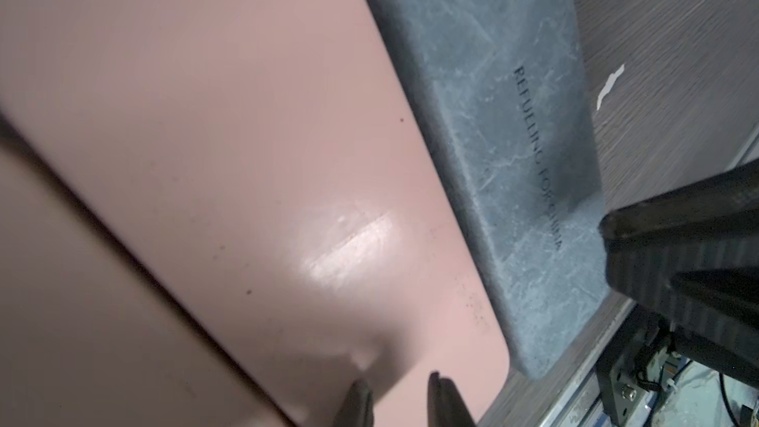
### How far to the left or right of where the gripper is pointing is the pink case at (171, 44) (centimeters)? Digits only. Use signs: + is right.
-3.9

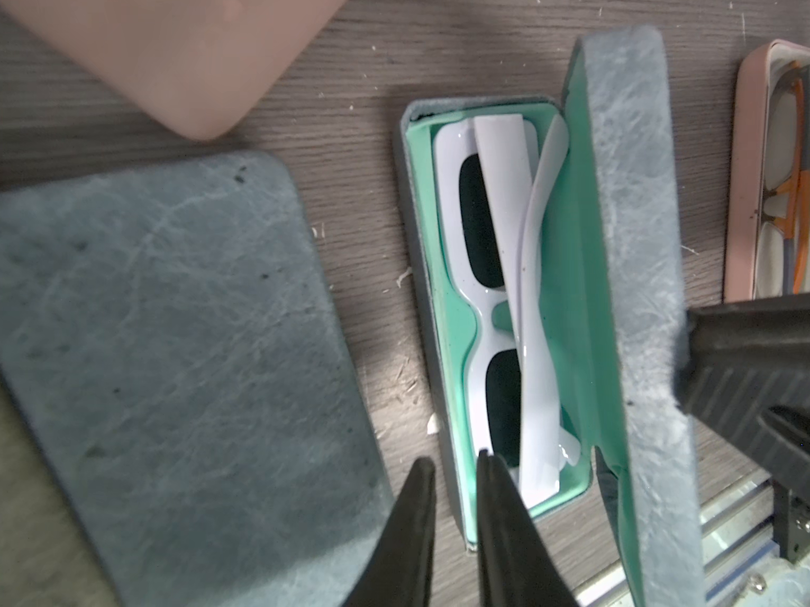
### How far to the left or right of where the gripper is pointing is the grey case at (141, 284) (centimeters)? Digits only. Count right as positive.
-6.6

